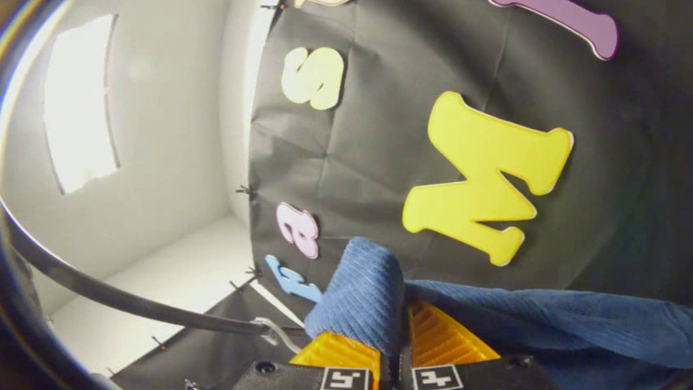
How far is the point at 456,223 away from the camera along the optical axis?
53.4 centimetres

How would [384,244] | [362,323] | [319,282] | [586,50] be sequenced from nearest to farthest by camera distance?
[362,323] < [586,50] < [384,244] < [319,282]

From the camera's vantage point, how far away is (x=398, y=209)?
62.1cm

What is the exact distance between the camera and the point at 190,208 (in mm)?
1723

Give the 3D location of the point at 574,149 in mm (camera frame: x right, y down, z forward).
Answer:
(409, -93, 347)

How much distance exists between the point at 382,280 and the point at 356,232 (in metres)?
0.604

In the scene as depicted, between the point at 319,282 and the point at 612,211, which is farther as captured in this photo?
the point at 319,282

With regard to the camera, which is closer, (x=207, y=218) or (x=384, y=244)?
(x=384, y=244)

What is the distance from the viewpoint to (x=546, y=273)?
0.437 meters

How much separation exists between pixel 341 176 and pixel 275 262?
23.36 inches

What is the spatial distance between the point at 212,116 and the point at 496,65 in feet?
6.104

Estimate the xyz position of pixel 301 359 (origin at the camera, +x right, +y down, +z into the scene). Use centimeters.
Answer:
(-2.0, 6.9, 8.2)

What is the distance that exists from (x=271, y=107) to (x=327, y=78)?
0.882 ft

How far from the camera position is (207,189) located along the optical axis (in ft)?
5.971

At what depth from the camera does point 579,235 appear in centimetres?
37.6

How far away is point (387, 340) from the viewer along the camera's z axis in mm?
90

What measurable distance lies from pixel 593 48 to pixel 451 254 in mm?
600

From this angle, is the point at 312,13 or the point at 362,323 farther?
the point at 312,13

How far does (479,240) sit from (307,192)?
0.514 metres

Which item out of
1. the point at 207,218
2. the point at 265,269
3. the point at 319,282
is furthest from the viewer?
the point at 207,218

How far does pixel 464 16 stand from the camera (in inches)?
15.33

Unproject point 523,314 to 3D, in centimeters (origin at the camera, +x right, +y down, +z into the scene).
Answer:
(9.5, 7.8, 11.1)

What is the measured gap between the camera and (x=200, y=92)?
5.057 ft
